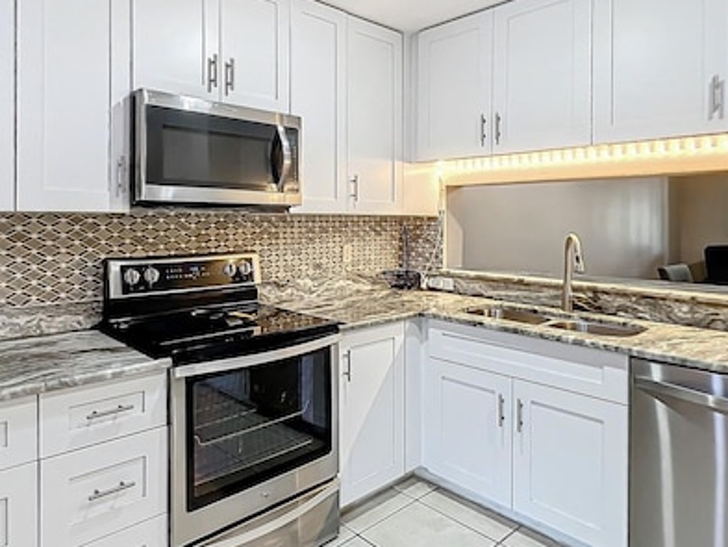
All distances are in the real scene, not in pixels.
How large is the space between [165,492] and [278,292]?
123 centimetres

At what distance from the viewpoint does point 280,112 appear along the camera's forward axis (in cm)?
233

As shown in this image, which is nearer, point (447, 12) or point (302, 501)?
point (302, 501)

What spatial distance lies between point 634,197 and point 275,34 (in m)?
1.86

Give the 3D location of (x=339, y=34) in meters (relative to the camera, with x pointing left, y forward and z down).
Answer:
(0.14, 2.60, -1.27)

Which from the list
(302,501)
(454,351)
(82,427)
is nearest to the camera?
(82,427)

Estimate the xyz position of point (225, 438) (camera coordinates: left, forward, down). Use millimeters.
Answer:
(518, 1888, 590)

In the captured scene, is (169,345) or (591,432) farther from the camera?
(591,432)

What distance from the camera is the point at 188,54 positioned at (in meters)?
1.96

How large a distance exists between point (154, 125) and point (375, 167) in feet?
4.52

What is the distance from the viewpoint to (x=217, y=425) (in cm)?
186

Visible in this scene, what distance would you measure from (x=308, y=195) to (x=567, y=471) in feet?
5.29

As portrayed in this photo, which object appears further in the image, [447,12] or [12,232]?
[447,12]

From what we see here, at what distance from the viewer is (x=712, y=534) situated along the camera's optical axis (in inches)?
76.6

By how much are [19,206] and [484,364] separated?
78.6 inches

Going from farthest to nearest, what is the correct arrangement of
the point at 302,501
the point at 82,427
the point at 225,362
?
the point at 302,501 > the point at 225,362 > the point at 82,427

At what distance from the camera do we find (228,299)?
2.41 meters

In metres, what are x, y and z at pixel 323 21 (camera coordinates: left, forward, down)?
(0.22, 2.50, -1.29)

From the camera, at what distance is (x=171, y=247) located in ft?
7.53

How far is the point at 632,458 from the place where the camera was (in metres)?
2.09

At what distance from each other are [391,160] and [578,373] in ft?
4.84

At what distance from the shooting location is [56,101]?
162cm

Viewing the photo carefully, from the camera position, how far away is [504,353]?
7.84 feet
